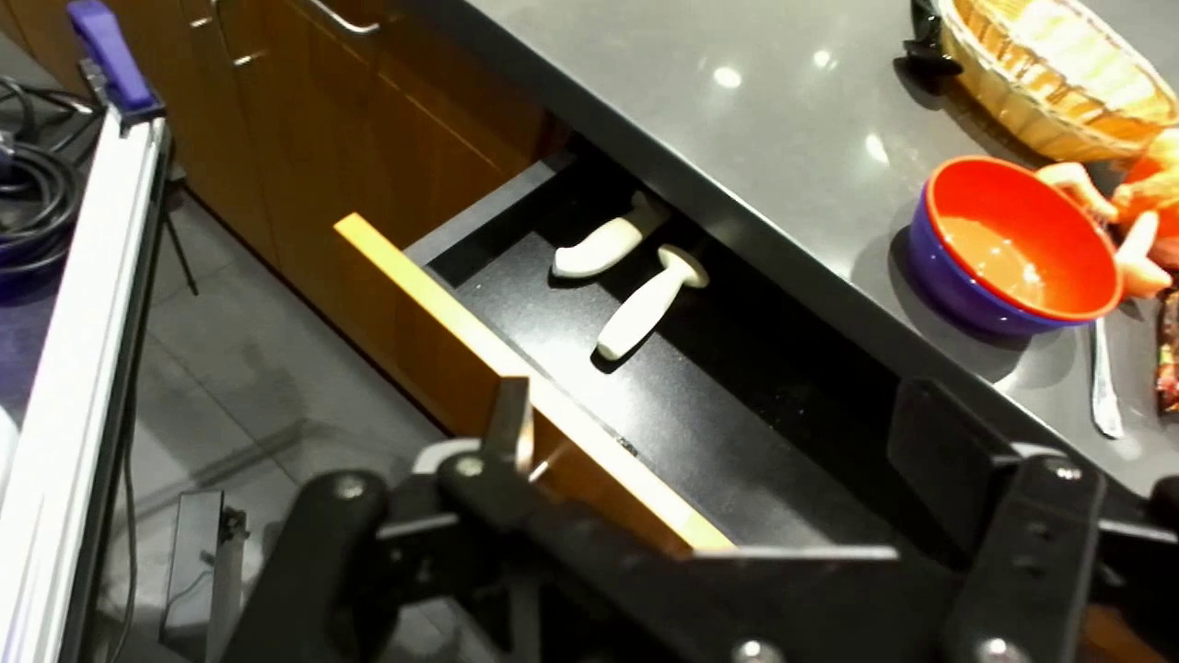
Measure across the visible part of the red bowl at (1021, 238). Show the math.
Actual span ≈ 13.9 cm
Opposite edges: (934, 172), (1111, 308)
Apparent span = sqrt((1111 - 934)^2 + (308 - 172)^2) = 223 px
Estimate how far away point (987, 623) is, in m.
0.073
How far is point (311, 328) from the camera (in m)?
1.350
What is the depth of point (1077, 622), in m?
0.075
